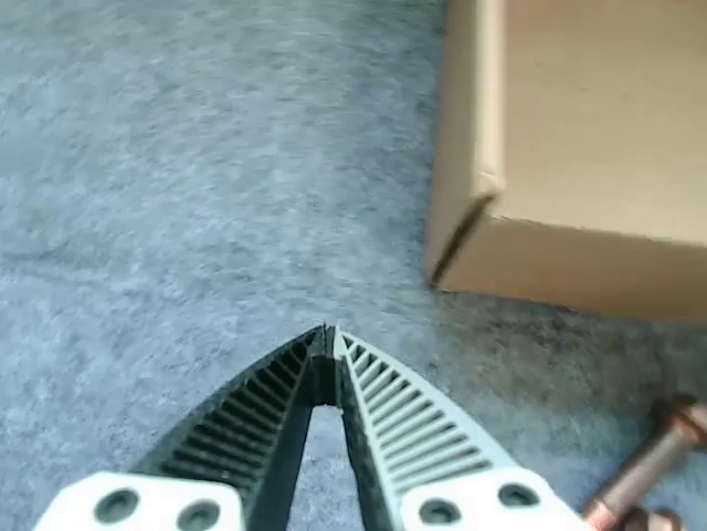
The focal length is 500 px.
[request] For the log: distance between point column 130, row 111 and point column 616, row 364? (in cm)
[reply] 20.5 cm
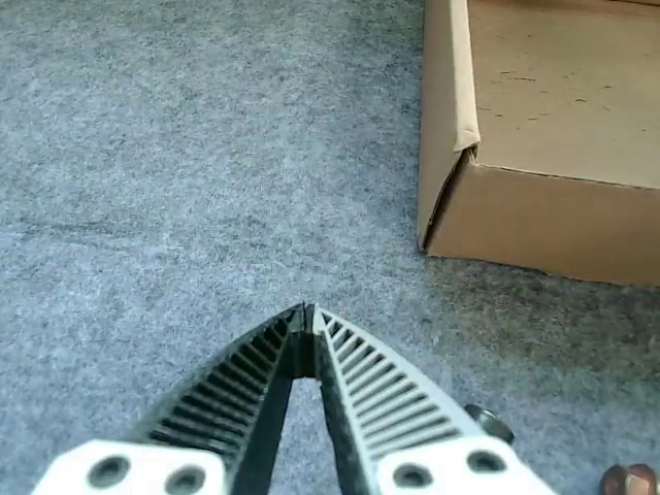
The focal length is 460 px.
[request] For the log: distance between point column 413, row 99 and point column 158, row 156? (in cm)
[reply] 12.4 cm
